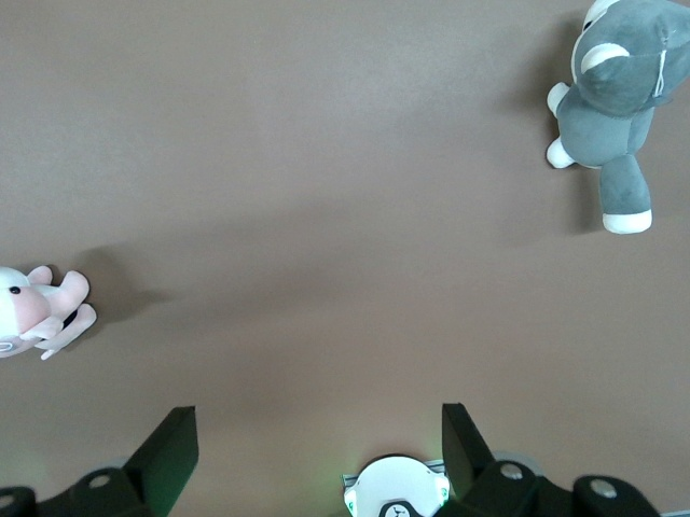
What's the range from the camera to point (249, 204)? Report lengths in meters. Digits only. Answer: 0.605
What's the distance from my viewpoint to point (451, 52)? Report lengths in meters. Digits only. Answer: 0.546
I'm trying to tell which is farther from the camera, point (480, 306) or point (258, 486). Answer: point (258, 486)
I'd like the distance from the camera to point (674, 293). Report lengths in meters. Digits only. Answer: 0.639
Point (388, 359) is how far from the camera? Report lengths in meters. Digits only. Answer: 0.674
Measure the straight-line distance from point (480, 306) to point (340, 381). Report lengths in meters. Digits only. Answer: 0.256
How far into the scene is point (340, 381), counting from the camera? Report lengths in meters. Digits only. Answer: 0.686
